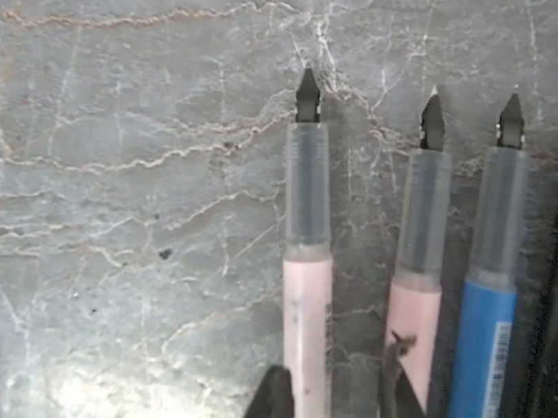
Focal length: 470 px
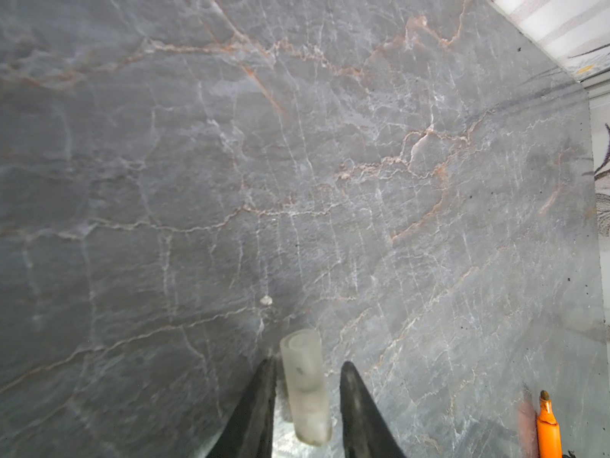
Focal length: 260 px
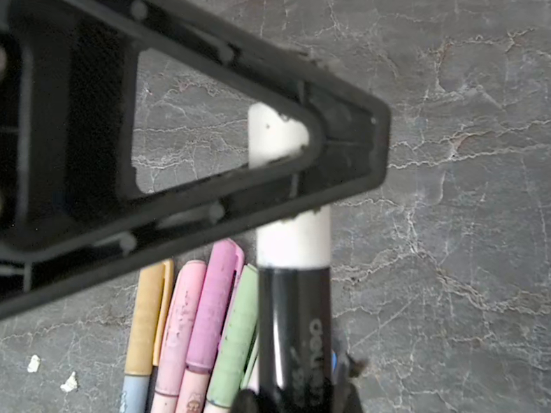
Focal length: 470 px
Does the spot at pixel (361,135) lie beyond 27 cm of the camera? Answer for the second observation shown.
no
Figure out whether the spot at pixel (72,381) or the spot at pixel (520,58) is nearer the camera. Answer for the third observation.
spot at pixel (520,58)
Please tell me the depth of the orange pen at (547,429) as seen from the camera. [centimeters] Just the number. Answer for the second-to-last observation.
23.4
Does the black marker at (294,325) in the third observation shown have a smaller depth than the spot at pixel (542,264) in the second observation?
yes
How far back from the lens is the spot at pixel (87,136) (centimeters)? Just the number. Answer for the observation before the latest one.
7.2
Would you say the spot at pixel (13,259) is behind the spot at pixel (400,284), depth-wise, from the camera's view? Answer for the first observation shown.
yes
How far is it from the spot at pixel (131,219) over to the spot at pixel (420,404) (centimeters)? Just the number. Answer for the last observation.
15.9
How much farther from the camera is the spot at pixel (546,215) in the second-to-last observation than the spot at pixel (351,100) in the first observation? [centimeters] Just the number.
16.6
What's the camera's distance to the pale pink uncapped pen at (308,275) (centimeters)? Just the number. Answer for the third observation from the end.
11.5
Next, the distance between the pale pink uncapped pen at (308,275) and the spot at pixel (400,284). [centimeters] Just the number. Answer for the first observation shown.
2.1
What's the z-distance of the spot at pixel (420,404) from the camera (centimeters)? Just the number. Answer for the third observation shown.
19.8
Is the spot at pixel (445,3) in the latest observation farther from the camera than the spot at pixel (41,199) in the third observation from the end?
yes
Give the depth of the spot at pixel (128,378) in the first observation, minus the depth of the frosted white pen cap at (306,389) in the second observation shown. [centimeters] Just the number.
3.6
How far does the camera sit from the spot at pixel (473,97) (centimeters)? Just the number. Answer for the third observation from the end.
11.3
